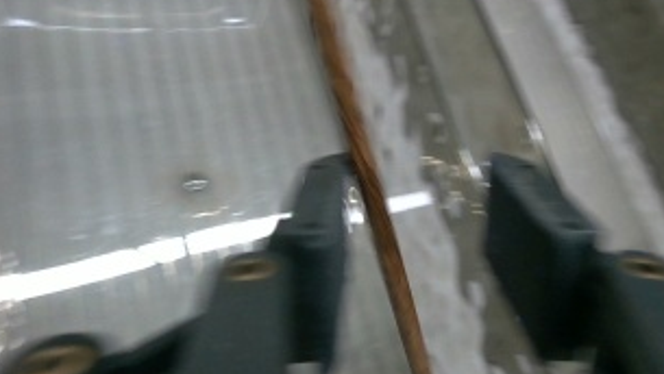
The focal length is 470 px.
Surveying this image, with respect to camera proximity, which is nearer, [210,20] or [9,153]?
[9,153]

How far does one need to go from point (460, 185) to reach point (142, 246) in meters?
0.119

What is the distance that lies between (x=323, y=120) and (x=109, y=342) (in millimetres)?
125

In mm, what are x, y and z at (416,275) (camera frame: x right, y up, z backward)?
(35, -36, -192)

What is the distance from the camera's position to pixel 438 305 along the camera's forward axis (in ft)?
0.602

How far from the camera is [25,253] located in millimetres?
173

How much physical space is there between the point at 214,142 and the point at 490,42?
124 millimetres

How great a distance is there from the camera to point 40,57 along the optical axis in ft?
0.649

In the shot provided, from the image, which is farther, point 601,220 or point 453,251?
point 601,220

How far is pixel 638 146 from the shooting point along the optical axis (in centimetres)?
28.6

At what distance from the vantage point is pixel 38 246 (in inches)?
6.87

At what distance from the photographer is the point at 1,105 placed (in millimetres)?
186

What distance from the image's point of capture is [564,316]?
0.074 m

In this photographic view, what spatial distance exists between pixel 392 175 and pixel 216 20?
0.117m

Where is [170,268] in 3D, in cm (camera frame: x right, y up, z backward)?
(-6.0, -3.0, -18.6)

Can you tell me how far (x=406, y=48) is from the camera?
177mm

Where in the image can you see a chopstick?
(353, 116)

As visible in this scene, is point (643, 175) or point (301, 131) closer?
point (301, 131)
